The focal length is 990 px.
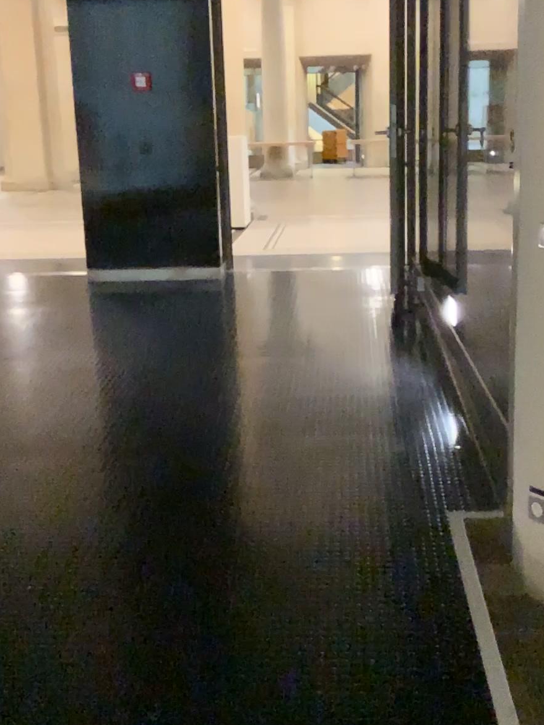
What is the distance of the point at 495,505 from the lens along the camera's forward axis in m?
3.57

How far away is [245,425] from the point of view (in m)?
4.39

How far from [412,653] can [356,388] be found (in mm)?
2158

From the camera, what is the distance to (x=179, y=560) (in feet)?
10.7

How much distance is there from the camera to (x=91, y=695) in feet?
8.51

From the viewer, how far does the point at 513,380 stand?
330cm

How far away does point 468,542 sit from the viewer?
3.35 meters

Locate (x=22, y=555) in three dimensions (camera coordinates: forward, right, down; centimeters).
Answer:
(333, -83, 64)

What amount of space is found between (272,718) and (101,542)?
113cm

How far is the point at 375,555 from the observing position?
10.7 feet

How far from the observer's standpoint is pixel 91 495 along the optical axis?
148 inches

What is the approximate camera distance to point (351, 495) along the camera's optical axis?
12.1 feet

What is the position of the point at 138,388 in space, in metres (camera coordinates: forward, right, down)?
(4.91, -0.66, 0.13)

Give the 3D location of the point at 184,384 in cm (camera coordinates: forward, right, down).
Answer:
(495, -43, 11)
